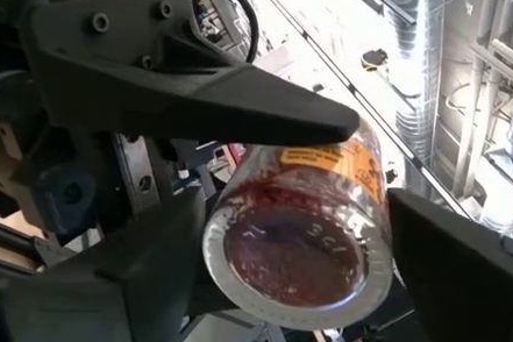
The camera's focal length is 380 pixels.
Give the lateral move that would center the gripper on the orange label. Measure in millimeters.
9 mm to the right
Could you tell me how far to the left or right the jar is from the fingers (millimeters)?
3 mm to the left
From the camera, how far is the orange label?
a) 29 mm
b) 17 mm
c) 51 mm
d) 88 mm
d)
